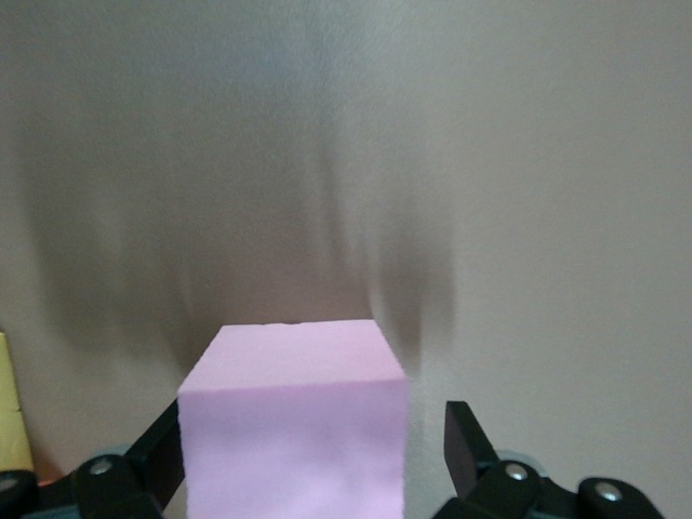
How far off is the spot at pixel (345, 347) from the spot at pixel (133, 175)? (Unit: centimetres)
10.1 centimeters.
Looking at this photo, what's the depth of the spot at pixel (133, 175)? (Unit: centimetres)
15.5 centimeters.
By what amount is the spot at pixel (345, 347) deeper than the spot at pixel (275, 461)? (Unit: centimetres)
2.7 centimeters.
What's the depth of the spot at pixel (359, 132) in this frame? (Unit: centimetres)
16.2 centimeters.
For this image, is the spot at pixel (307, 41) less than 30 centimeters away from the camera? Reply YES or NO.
YES.
